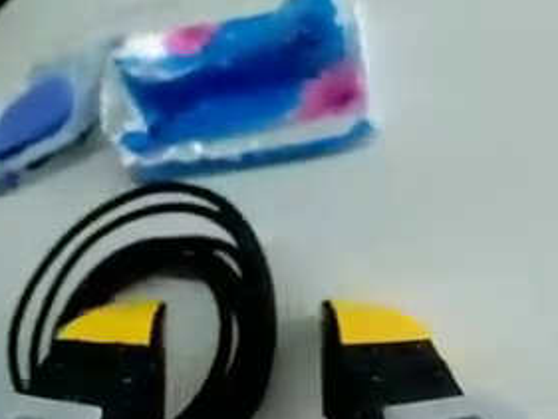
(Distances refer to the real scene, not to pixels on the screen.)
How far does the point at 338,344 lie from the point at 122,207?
14.8cm

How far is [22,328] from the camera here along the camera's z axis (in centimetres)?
18.6

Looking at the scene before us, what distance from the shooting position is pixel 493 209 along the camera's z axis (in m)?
0.133

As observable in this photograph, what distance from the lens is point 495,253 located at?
12.6cm

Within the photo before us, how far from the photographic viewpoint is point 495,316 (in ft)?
0.381

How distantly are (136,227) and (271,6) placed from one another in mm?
165

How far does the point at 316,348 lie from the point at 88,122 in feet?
0.643

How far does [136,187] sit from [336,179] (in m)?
0.103

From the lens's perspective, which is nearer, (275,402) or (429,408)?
(429,408)

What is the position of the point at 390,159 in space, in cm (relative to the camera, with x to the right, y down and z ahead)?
(4.3, -1.8, 16.0)

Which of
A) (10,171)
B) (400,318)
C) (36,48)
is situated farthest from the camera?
(36,48)

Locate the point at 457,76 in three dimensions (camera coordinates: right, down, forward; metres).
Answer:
(0.079, -0.054, 0.165)

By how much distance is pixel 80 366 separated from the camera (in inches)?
3.02

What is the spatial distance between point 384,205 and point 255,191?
56 mm

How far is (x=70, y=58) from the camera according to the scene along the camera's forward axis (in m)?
0.305

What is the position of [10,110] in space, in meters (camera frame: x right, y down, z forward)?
(-0.234, -0.077, 0.307)

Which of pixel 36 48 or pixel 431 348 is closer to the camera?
pixel 431 348

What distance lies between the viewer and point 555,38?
0.493ft

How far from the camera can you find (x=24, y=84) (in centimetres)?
36.6

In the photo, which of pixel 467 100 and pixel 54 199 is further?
pixel 54 199

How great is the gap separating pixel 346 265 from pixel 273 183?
51mm

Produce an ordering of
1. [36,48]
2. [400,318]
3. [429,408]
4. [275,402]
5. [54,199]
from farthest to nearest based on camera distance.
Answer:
[36,48]
[54,199]
[275,402]
[400,318]
[429,408]

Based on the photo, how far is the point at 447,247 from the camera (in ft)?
0.439
